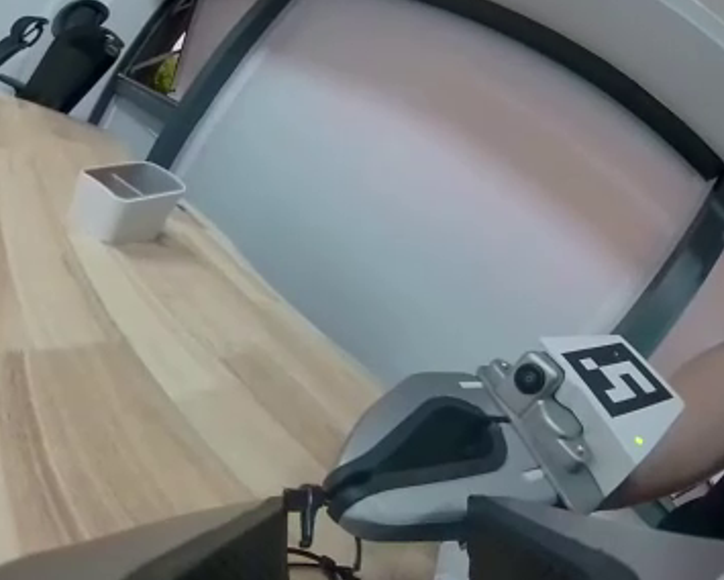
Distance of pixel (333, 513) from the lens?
Depth: 9.8 cm.
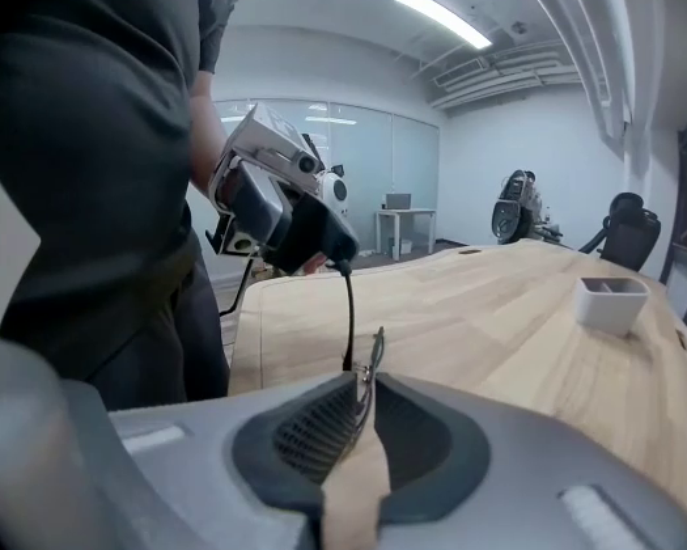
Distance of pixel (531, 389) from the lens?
Depth: 13.3 cm.
